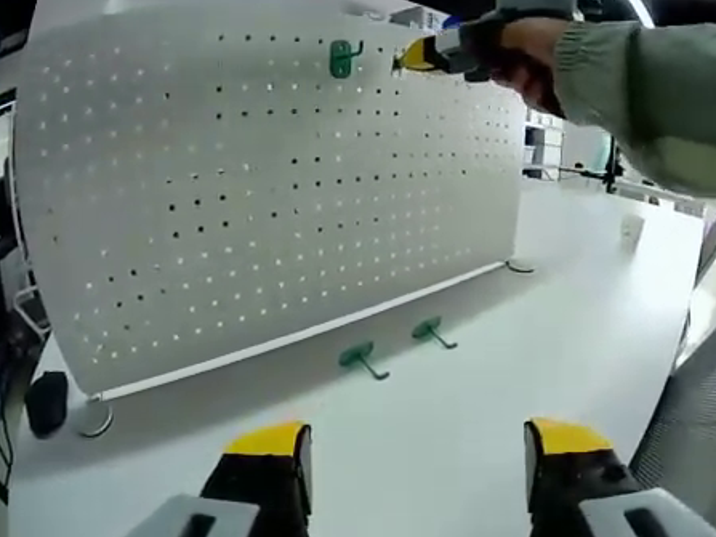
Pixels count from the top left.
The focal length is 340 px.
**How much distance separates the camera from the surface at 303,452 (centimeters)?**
It's roughly 10 centimeters from the lens.

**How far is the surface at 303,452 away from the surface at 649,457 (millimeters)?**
Around 305 millimeters, point to point.

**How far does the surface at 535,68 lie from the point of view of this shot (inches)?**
It's 8 inches away.

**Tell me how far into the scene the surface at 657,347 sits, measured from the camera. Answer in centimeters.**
Approximately 31 centimeters.

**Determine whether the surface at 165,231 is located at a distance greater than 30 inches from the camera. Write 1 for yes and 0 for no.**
0

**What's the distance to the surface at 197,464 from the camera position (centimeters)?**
Approximately 23 centimeters.

